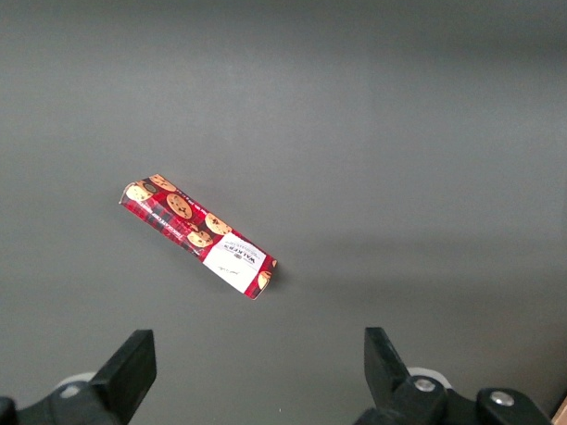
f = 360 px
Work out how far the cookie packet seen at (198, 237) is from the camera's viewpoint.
Approximately 19.4 inches.
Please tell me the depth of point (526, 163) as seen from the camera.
Approximately 21.2 inches.
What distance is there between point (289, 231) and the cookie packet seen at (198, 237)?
Approximately 5.5 inches.
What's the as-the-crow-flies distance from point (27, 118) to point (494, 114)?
Approximately 26.9 inches.
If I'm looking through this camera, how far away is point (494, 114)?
Approximately 20.6 inches.
